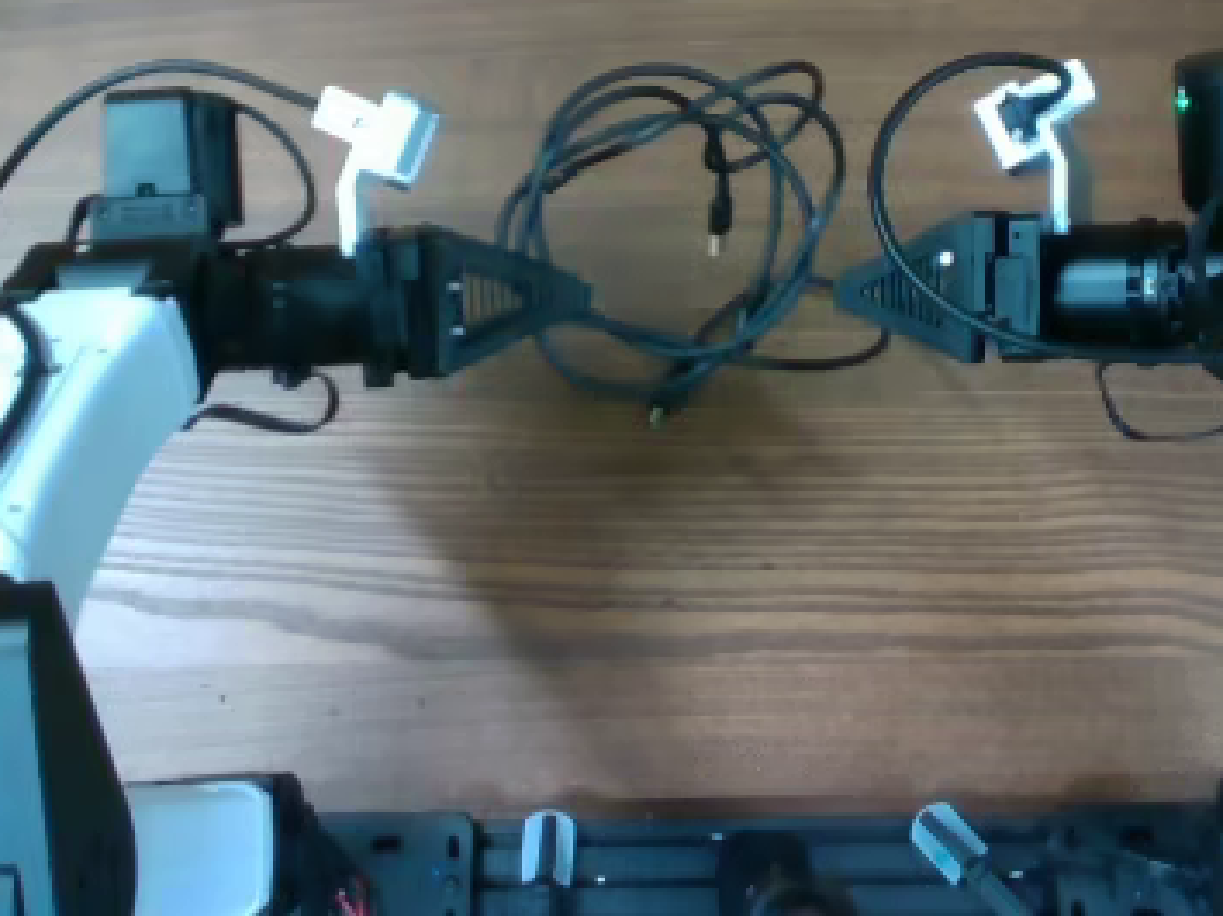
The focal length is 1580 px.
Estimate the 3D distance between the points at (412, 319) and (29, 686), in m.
0.303
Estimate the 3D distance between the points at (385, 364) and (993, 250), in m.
0.267
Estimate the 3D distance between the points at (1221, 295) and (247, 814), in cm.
45.3
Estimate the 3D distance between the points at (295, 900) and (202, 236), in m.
0.305
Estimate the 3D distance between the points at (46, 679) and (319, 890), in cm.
33.6
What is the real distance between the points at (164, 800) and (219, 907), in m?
0.075
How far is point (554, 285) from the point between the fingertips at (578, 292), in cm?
1.4
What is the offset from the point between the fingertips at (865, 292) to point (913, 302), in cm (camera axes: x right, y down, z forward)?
2.6, 0.5, 2.1
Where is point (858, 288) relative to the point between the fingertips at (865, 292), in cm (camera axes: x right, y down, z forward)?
-0.7, -0.2, -3.6
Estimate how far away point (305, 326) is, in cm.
70.0
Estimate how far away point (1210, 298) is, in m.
0.622
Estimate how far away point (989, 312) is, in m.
0.680
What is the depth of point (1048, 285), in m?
0.680
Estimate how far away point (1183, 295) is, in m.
0.672
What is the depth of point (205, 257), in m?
0.644
